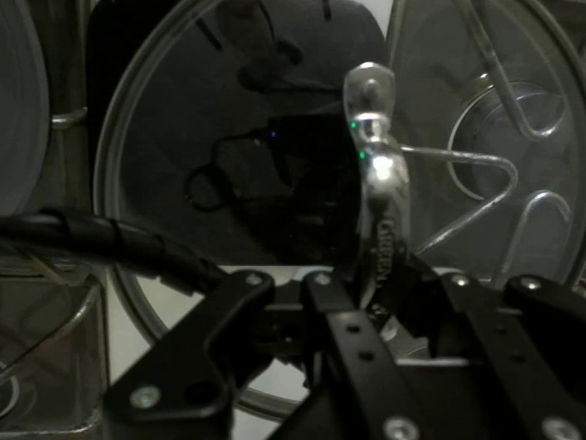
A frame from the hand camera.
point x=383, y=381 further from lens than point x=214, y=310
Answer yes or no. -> no
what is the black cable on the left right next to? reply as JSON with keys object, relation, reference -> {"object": "black cable", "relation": "next to", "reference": "black gripper"}
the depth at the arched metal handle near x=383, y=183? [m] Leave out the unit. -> 0.144
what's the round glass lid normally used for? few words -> covering a pot or pan
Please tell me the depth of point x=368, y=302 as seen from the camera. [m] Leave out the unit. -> 0.154
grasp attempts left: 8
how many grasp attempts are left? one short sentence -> There are 8 grasp attempts left.
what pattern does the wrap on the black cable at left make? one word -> Spiral
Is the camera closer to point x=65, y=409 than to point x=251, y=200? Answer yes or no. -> no
